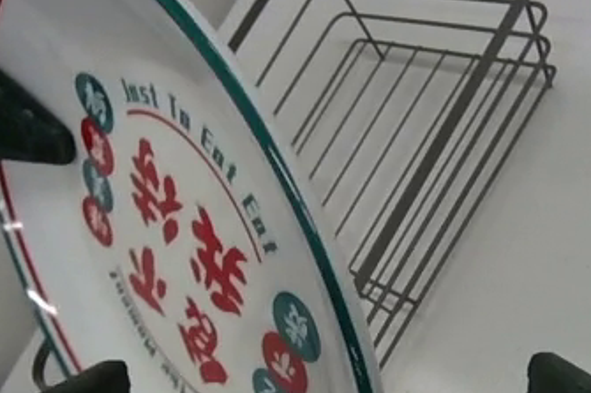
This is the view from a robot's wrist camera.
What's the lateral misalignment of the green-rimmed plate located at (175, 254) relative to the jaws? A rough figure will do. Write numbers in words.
left by five centimetres
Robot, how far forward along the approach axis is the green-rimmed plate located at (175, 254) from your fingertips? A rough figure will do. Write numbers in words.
five centimetres
